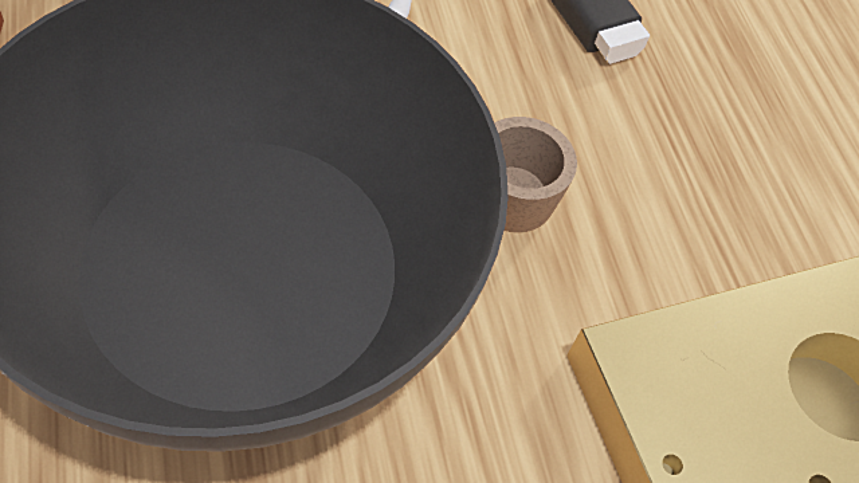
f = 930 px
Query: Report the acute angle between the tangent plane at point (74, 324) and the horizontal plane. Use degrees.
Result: 48 degrees
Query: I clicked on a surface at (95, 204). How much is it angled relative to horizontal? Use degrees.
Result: 48 degrees
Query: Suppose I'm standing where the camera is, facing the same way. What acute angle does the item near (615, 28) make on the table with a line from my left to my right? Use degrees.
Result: 65 degrees
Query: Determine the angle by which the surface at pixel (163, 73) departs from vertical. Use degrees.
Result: 30 degrees
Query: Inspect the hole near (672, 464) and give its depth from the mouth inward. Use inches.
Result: 0.3 in
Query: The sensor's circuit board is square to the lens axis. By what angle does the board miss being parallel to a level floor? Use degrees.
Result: 33 degrees
